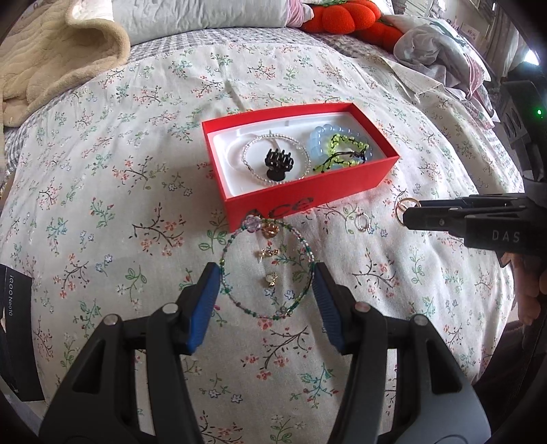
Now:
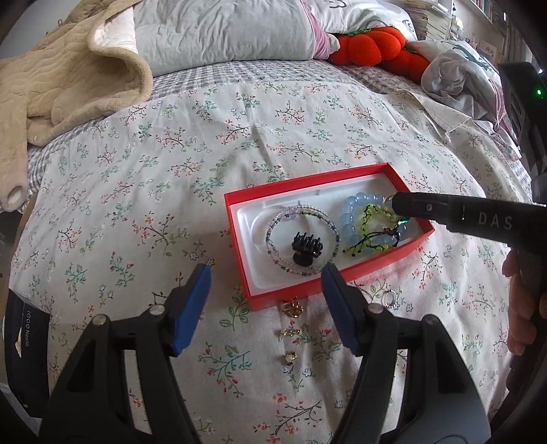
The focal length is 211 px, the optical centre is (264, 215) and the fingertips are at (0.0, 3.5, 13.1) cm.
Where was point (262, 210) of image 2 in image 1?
[237, 138]
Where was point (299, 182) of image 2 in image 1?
[271, 113]
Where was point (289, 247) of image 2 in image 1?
[262, 164]
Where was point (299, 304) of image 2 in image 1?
[275, 225]
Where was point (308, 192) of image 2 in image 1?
[279, 123]
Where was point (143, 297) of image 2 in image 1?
[123, 231]
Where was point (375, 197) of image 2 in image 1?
[341, 129]
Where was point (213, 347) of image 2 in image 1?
[193, 273]
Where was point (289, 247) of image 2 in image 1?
[263, 164]
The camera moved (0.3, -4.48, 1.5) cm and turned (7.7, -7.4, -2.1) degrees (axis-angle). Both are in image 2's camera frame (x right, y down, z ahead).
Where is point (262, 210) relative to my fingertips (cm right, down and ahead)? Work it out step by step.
Match in image 1: (237, 138)
Lens distortion: too large to triangulate
Estimated depth ≈ 19.1 cm
Right of the camera = (x - centre x) * depth / focal length = (262 - 264) * 19.1 / 211 = -0.2 cm
Down from the camera = (y - centre y) * depth / focal length = (210 - 215) * 19.1 / 211 = -0.5 cm
Offset = (right, down, depth) - fingertips = (-0.2, -0.5, 19.1) - (0.0, 3.5, 13.1) = (-0.2, -4.0, 6.0) cm
Would closing now pinch that exact spot? no
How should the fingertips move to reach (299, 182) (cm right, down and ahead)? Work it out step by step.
Match in image 1: (271, 113)
Lens distortion: too large to triangulate
Estimated depth ≈ 18.9 cm
Right of the camera ≈ 3.3 cm
Down from the camera ≈ -3.0 cm
Offset = (right, down, depth) - fingertips = (3.3, -3.0, 18.9) - (0.0, 3.5, 13.1) = (3.3, -6.5, 5.8) cm
Would closing now pinch that exact spot? no
